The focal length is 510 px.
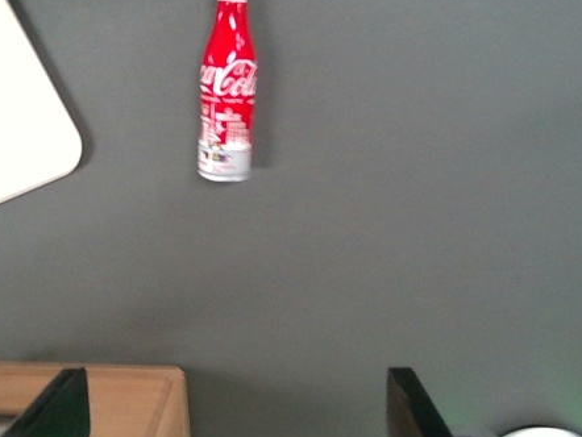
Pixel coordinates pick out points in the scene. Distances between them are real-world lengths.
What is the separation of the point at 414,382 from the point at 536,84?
1.507ft

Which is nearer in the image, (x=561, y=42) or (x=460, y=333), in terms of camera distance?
(x=561, y=42)

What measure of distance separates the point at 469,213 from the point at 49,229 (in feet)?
1.490

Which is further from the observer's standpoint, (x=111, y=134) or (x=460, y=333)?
(x=460, y=333)

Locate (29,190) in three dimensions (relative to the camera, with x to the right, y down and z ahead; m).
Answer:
(-0.279, -0.030, 0.525)

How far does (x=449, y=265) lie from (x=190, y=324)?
30.1 centimetres

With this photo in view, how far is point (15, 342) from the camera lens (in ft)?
1.937

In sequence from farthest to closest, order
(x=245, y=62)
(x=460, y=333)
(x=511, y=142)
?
1. (x=460, y=333)
2. (x=511, y=142)
3. (x=245, y=62)

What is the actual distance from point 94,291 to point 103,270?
0.030m

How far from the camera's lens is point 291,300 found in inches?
22.88

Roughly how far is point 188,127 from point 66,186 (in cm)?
14.8

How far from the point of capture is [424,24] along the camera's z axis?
47.8cm

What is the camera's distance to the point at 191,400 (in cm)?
62.8

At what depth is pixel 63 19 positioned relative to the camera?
18.45 inches

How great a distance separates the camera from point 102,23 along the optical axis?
1.536 ft

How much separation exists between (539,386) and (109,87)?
1.982 feet

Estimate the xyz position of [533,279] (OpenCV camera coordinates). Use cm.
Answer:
(27.1, 6.8, 58.2)

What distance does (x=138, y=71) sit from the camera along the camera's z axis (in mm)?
485

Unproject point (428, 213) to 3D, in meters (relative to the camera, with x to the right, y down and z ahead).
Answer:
(0.146, -0.005, 0.549)

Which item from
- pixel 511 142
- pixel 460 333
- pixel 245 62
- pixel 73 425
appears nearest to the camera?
pixel 73 425

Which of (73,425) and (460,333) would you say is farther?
(460,333)

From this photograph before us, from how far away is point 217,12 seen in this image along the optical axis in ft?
1.469

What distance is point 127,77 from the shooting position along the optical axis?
486 mm
